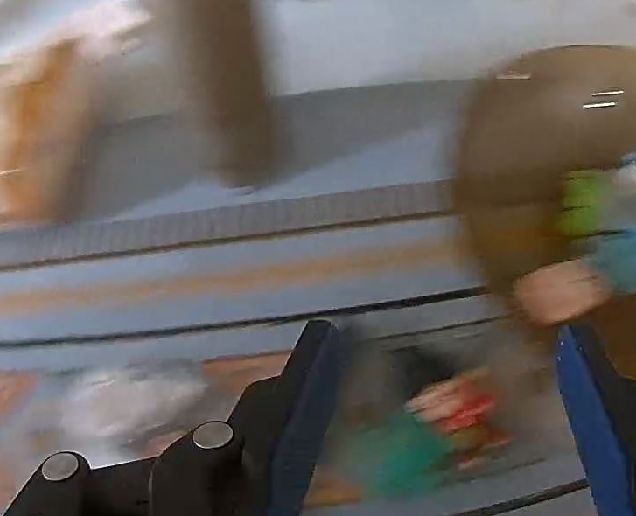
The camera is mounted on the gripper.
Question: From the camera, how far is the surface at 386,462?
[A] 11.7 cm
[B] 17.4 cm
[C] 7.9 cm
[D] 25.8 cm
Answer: D

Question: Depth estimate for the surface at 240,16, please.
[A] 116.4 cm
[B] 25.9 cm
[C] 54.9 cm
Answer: B

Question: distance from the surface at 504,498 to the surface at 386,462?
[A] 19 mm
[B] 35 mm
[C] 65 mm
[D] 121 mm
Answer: C

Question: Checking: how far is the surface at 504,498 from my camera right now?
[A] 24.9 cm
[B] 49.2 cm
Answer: A

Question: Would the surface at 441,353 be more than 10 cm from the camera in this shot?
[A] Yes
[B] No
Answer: A

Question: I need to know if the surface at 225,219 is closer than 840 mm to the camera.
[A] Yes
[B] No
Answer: A

